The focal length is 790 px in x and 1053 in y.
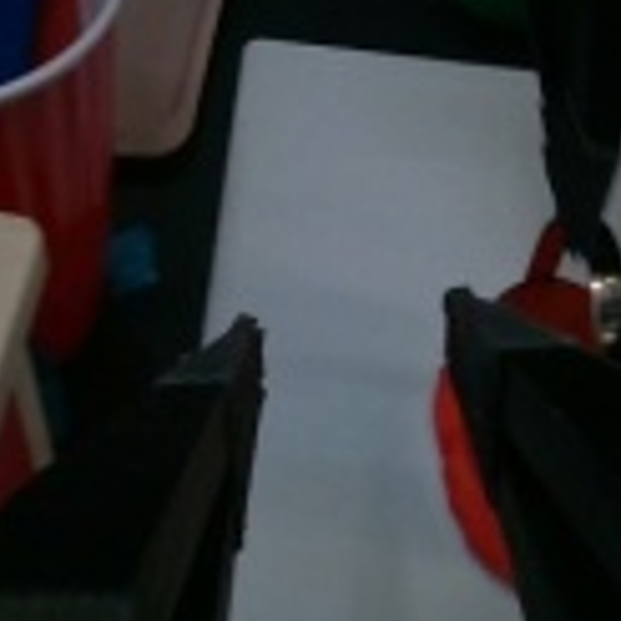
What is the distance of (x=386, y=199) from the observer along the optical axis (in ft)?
1.042

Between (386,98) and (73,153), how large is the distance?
0.165m

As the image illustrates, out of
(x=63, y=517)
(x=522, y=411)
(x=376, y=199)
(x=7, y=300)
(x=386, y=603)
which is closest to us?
(x=63, y=517)

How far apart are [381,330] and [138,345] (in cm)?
8.6

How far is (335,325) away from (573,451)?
19.5 cm

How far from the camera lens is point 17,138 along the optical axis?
0.203m

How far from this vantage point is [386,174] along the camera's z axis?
32.4 centimetres

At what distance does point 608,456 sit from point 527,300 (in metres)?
0.171

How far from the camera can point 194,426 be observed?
0.340ft

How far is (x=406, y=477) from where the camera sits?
260 mm

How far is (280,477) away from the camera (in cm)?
25.8

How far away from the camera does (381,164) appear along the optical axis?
328 millimetres

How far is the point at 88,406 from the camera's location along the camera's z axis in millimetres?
267

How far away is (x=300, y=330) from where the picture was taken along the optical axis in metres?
0.285

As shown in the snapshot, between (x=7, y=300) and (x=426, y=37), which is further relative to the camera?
(x=426, y=37)

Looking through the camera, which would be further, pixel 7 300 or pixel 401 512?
pixel 401 512

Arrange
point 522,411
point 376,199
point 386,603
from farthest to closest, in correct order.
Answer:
1. point 376,199
2. point 386,603
3. point 522,411

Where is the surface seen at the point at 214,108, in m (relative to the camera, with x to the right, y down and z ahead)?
(-0.041, -0.066, 0.339)

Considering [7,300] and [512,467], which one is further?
[7,300]

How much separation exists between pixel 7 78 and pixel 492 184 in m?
0.189

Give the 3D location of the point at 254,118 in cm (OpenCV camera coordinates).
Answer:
(-2.3, -6.2, 33.5)

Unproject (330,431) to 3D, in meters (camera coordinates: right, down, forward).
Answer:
(0.007, 0.030, 0.266)

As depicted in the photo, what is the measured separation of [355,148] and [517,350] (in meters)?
0.222
